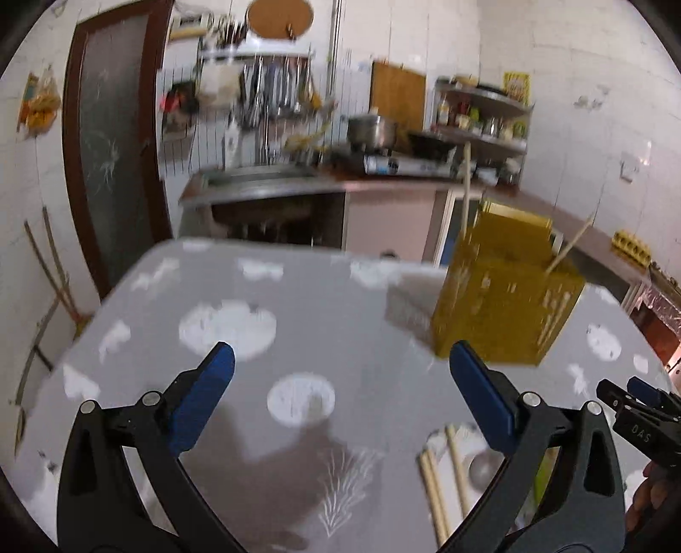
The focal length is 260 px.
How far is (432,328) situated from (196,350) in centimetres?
28.1

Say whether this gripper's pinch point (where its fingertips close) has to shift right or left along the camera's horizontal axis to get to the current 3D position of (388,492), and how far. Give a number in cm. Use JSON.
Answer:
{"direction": "right", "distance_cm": 3.7}

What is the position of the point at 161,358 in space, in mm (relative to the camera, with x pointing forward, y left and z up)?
(226, 195, -95)

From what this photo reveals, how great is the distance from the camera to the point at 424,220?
132.9 cm

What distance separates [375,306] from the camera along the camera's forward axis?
0.34 m

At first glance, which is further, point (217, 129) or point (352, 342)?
point (217, 129)

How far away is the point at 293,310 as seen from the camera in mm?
323

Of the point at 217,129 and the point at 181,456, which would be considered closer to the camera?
the point at 181,456

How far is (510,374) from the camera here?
24.8 cm

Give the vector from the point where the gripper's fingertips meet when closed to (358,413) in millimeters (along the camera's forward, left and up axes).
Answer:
(82, -16, -94)

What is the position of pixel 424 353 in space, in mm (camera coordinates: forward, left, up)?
(278, -96, -94)

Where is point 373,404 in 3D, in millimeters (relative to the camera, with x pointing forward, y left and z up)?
(221, -30, -124)

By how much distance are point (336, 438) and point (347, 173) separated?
1.10 metres

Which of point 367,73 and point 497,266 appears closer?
point 497,266

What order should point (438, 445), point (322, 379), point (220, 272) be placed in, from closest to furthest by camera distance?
point (438, 445)
point (322, 379)
point (220, 272)

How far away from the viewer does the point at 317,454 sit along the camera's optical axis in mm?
175

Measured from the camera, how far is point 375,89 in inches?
51.81

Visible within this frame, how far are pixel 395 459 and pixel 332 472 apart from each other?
53 millimetres

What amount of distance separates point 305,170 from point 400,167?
1.425ft

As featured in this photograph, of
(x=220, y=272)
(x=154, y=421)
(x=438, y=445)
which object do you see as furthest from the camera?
(x=220, y=272)

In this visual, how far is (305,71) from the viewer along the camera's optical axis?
1089mm

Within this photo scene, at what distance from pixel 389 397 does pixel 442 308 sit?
12.5cm

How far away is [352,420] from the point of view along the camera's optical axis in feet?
0.68

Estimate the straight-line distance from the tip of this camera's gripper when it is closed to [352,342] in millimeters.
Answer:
164

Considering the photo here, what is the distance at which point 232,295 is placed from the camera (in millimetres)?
334

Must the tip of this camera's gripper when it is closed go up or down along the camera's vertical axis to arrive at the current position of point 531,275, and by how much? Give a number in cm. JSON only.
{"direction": "up", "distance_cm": 3.1}

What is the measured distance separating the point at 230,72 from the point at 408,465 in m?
1.39
